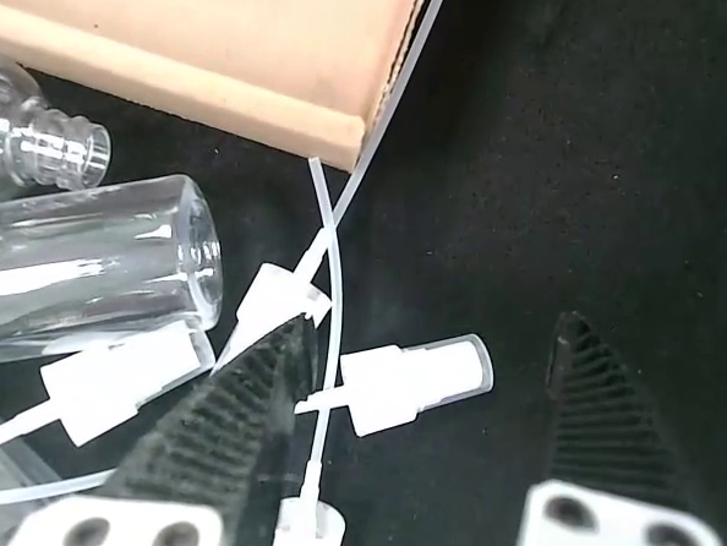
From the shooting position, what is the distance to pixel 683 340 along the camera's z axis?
17.9 cm

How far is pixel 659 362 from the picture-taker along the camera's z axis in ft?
0.590

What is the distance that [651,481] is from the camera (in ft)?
0.272

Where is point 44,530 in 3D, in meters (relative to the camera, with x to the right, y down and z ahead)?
(-0.043, 0.035, 0.075)

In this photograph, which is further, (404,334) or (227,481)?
(404,334)

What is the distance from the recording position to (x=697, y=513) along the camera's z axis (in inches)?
3.06

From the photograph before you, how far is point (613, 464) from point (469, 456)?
3.87 inches

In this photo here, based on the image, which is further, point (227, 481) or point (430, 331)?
point (430, 331)

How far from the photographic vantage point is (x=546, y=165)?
0.171m

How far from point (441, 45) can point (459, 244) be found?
6.0 centimetres

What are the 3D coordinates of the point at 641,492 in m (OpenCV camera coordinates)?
(0.040, 0.032, 0.081)

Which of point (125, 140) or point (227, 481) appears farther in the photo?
point (125, 140)

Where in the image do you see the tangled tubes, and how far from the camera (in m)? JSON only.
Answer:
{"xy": [329, 234], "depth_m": 0.165}

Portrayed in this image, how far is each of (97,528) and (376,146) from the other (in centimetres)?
12.5

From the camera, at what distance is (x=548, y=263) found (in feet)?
0.574

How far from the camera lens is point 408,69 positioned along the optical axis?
16.6 centimetres

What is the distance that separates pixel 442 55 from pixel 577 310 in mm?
90

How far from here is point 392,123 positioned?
16.8 cm
